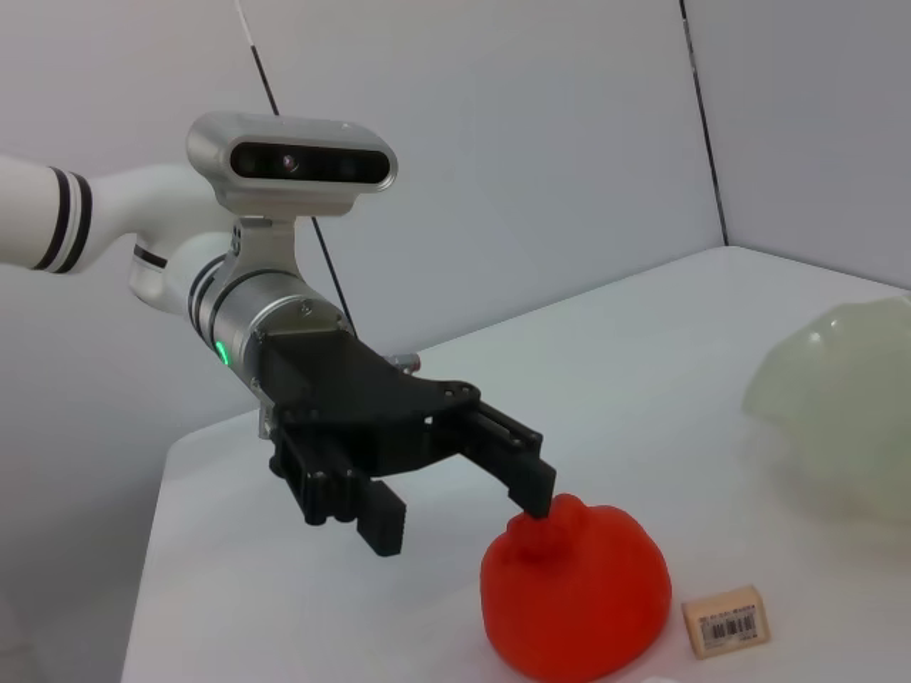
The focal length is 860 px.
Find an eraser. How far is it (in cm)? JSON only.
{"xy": [726, 622], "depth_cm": 35.5}
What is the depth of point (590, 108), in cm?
84.5
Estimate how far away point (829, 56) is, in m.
0.663
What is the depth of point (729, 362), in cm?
63.2
